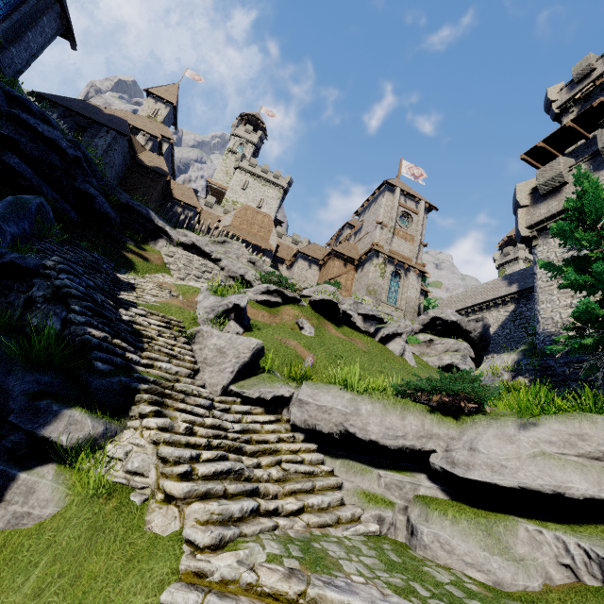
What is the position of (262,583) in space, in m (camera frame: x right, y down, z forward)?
(-0.41, 2.94, 3.15)

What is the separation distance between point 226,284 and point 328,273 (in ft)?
54.6

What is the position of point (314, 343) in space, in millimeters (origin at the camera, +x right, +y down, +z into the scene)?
(585, 1885, 13867)

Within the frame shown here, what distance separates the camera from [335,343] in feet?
49.9

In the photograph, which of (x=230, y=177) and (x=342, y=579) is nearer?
(x=342, y=579)

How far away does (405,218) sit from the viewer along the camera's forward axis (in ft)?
111

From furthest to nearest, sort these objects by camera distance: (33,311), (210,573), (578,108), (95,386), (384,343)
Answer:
(578,108) > (384,343) > (33,311) > (95,386) > (210,573)

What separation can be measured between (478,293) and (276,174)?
42740mm

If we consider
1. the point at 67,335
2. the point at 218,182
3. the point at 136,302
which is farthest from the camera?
the point at 218,182

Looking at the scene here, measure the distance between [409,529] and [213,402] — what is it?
464cm

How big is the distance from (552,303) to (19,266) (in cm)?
2142

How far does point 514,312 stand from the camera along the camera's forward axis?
32.2 metres

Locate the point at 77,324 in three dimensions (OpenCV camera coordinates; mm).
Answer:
(-4592, 454, 6188)

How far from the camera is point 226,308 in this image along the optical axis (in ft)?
37.6

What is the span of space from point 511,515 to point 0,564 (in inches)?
298

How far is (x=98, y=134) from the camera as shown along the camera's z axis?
23844mm

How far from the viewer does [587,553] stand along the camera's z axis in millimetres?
4512

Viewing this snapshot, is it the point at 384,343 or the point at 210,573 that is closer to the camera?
the point at 210,573

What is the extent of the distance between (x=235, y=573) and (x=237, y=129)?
7282 centimetres

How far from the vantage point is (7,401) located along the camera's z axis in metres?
4.45

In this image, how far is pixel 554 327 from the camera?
49.3 feet

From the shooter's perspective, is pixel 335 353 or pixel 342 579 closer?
pixel 342 579

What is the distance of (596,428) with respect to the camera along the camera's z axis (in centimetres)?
546
